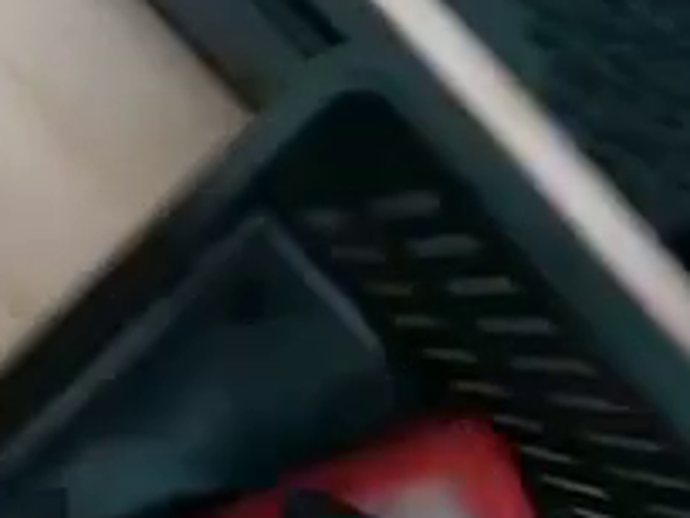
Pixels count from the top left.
In camera coordinates, the surface at (380,265) has a depth of sixteen centimetres.
The distance from the camera to the surface at (35,99) comes out to seventeen centimetres.
From the lens, the surface at (62,208) is about seventeen centimetres away.
Seen from the camera, the surface at (627,49) lies at a depth of nineteen centimetres.
The straight-line distance between the surface at (62,208) and the surface at (627,49) is nine centimetres.
In this image, the depth of the surface at (279,428) is roughly eighteen centimetres.
The estimated depth of the surface at (684,509) from the camera is fifteen centimetres.
distance from the surface at (380,265) to the surface at (279,428) is roughly three centimetres
